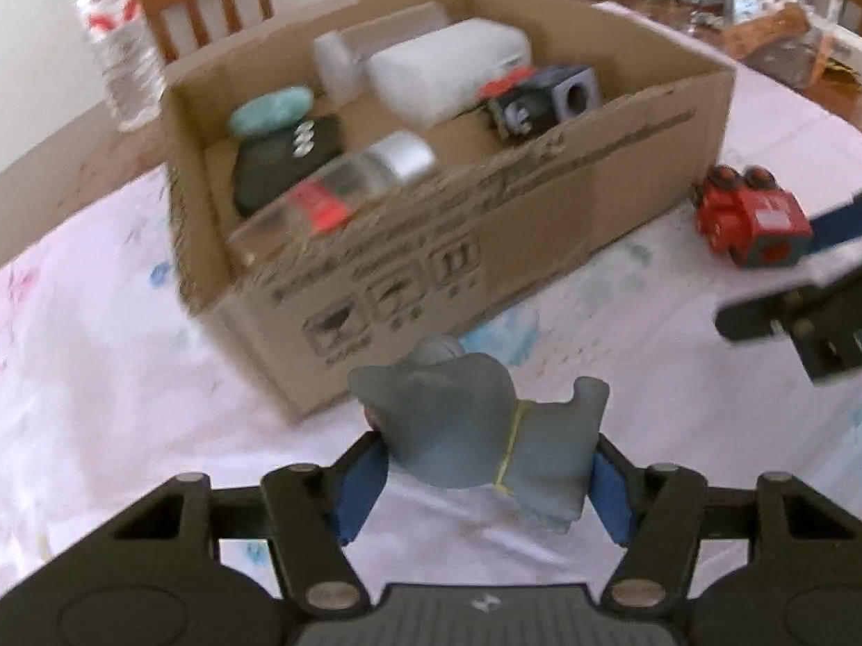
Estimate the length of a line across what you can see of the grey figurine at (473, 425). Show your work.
Actual size: about 6.6 cm
Opposite edges: (349, 390), (592, 460)
Apparent size = sqrt((592 - 349)^2 + (460 - 390)^2) = 253 px
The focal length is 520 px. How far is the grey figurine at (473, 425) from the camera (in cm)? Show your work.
Depth = focal length * actual size / apparent size = 520 * 6.6 / 253 = 13.6 cm
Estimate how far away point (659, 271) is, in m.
0.23
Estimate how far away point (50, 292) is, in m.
0.25
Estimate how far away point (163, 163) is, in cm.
33.8
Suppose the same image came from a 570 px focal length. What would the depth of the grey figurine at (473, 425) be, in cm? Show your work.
Depth = focal length * actual size / apparent size = 570 * 6.6 / 253 = 14.9 cm
